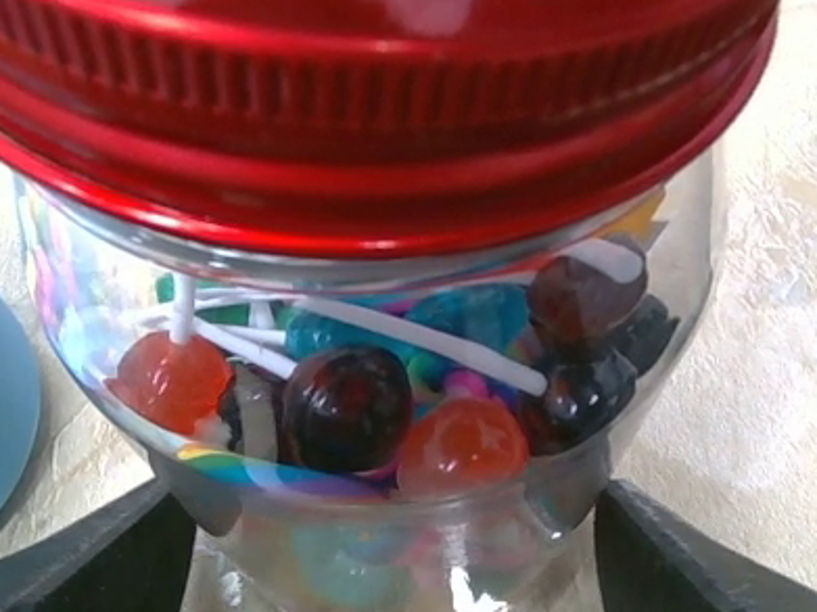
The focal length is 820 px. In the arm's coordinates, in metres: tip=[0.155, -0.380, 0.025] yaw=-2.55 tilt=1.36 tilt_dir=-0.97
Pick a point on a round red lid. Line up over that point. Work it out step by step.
Round red lid: pixel (312, 55)
Where the gripper would land: (394, 498)
Gap right in the image ≈ 0.003 m
Gap up in the image ≈ -0.015 m (measured in the arm's xy plane; from this camera angle, the point appears above the landing spot)
Image right, in the arm's axes = (cos(yaw), sin(yaw)) = (cos(-2.55), sin(-2.55)) = (-0.830, -0.558)
Image up, in the arm's axes = (-sin(yaw), cos(yaw)) = (0.558, -0.830)
Move = gap right * image right + gap up * image up = 0.003 * (-0.830, -0.558) + (-0.015) * (0.558, -0.830) = (-0.011, 0.011) m
New position = tip + move = (0.155, -0.380) + (-0.011, 0.011) = (0.144, -0.369) m
Distance to move = sqrt((-0.011)^2 + 0.011^2) = 0.016 m
Lined up already (within 0.02 m)? 0.016 < 0.02, so yes
